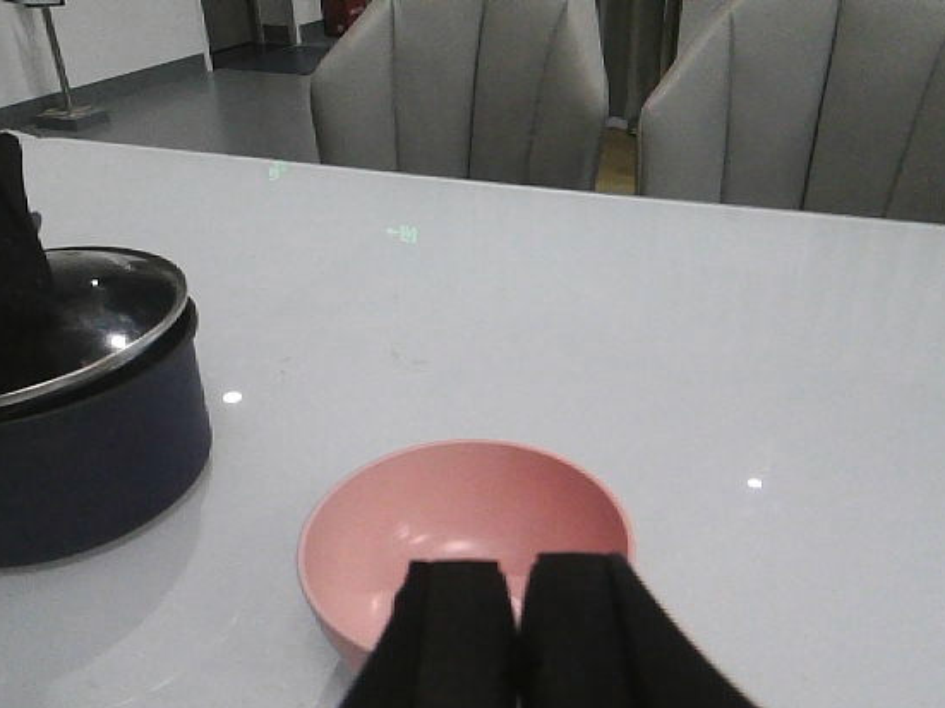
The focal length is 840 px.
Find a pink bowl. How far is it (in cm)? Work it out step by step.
Position in the image: (455, 498)
Opposite edges: (302, 587), (598, 481)
Apparent span = √((598 − 302)² + (587 − 481)²) = 314 px
Real span ≈ 14.2 cm
Distance = focal length × real span ÷ apparent span = 840 × 14.2 ÷ 314 = 38.0 cm
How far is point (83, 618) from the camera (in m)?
0.385
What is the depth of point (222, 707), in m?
0.344
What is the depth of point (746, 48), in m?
1.120
